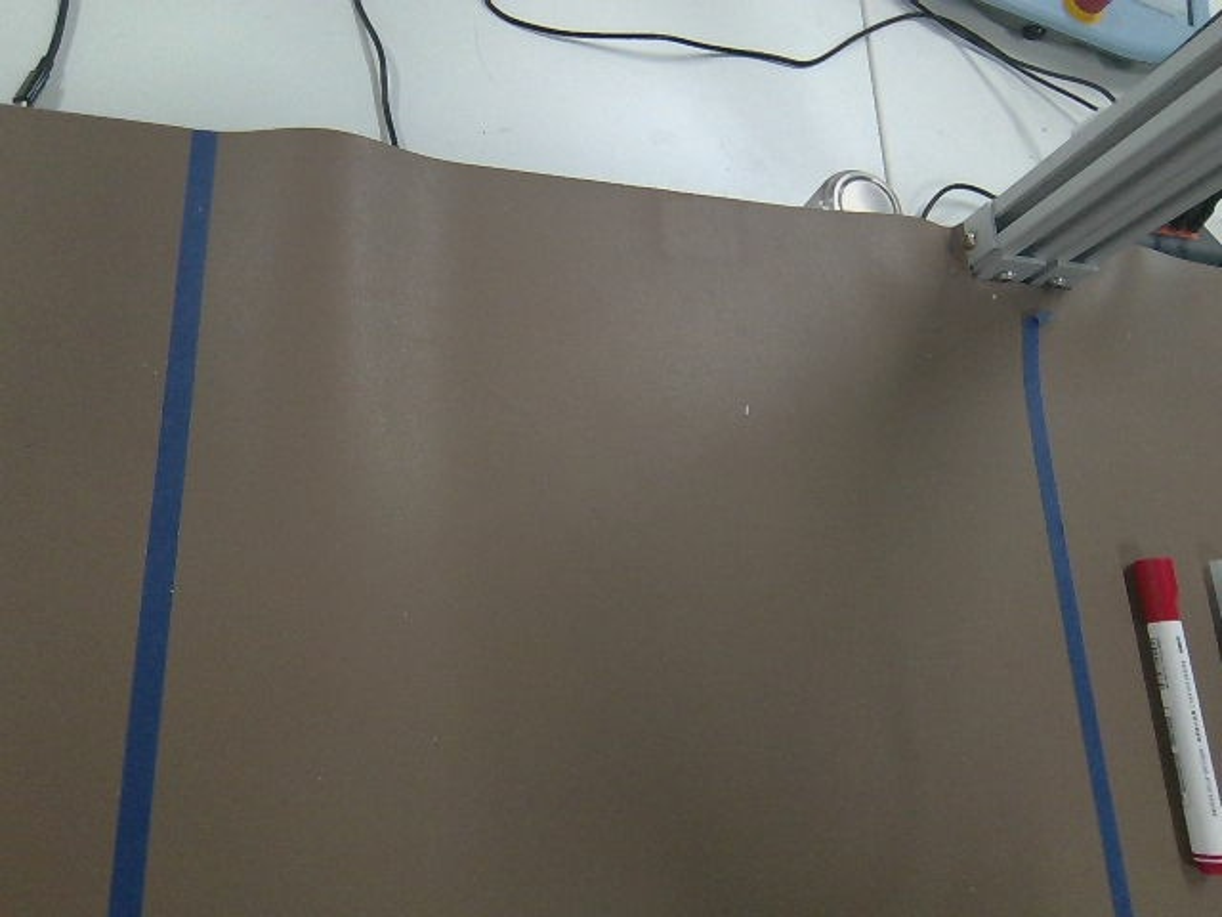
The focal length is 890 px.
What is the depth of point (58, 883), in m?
0.288
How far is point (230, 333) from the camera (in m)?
0.352
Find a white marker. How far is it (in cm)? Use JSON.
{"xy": [1156, 583], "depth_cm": 43.2}
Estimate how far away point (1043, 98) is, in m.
0.675
